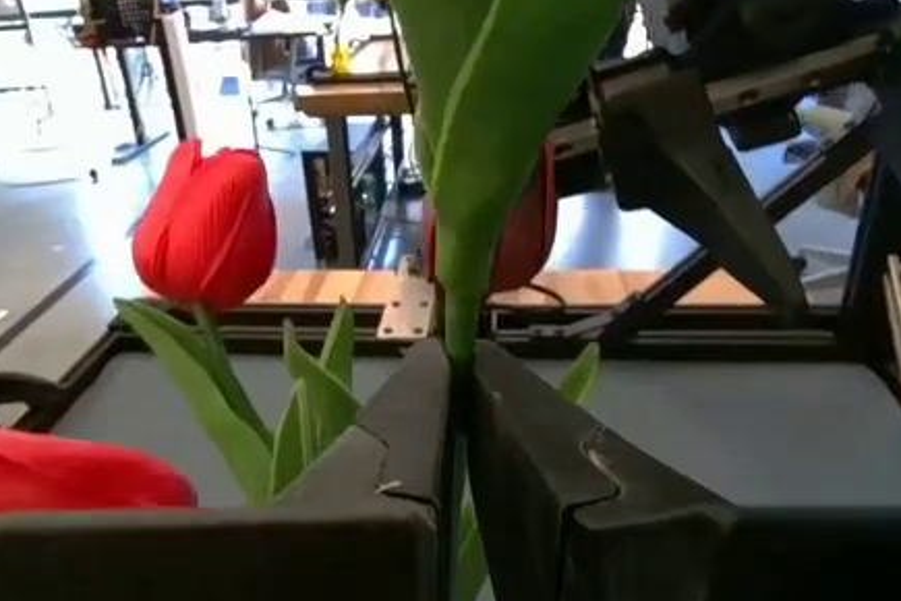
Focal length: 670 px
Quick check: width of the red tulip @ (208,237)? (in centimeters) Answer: roughly 3.6 cm
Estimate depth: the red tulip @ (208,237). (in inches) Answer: roughly 6.9 in
